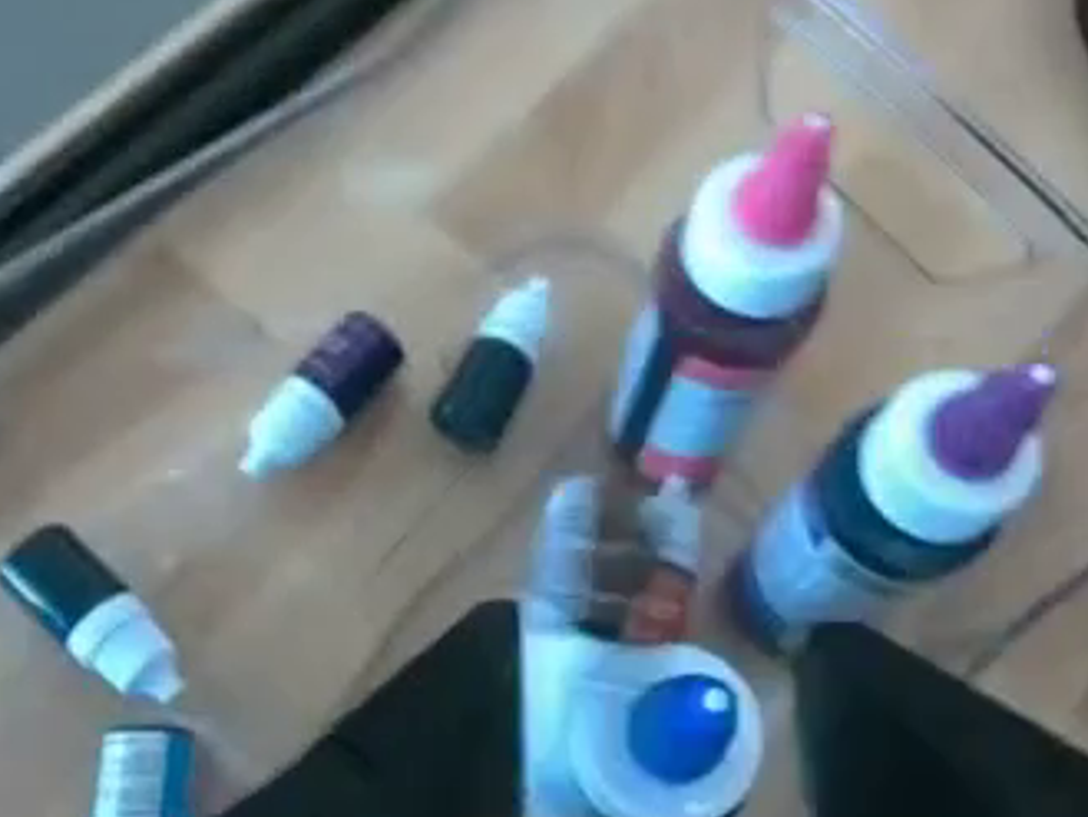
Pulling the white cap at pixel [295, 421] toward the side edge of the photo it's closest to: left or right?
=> left
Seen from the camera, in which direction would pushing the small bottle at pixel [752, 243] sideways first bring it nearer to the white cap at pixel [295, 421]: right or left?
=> left
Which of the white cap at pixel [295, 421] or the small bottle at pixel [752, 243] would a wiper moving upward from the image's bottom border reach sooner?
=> the white cap
